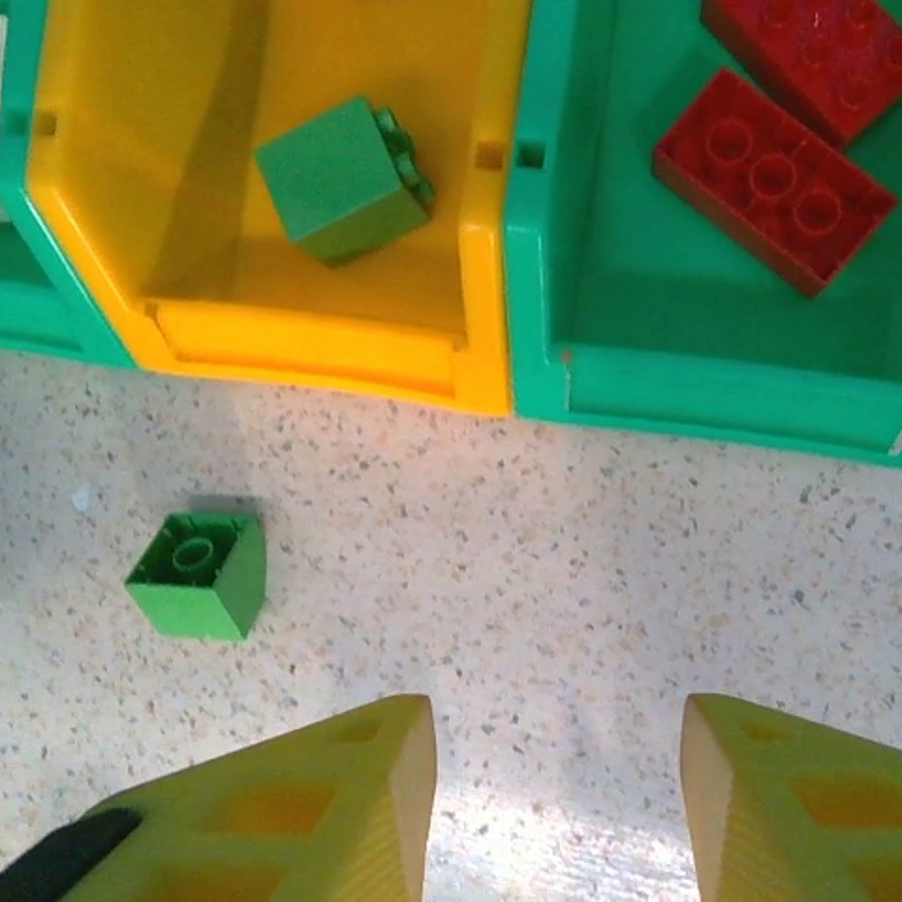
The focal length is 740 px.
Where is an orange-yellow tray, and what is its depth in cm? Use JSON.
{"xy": [318, 341], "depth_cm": 20.7}
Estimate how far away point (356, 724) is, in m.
0.081
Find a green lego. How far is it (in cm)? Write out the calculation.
Location: (339, 179)
Edges: (277, 213), (412, 151)
Size in pixels = √((412 - 277)² + (213 - 151)²) = 149 px
Actual size ≈ 4.4 cm
Distance = focal length × actual size / size in pixels = 740 × 4.4 / 149 = 21.9 cm
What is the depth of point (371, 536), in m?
0.251
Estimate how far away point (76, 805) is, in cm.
26.7
